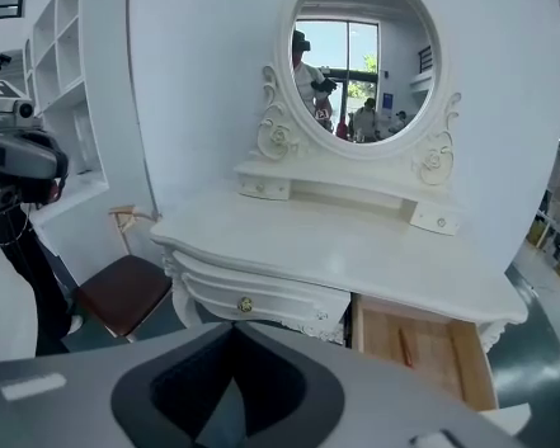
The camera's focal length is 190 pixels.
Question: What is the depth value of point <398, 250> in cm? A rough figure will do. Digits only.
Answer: 46

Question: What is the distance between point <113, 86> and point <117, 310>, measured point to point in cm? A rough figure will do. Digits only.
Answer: 105

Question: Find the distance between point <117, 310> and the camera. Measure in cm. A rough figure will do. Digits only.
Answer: 57

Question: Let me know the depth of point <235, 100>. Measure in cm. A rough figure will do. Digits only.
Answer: 66

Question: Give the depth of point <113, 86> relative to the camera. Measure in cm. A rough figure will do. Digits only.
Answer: 59

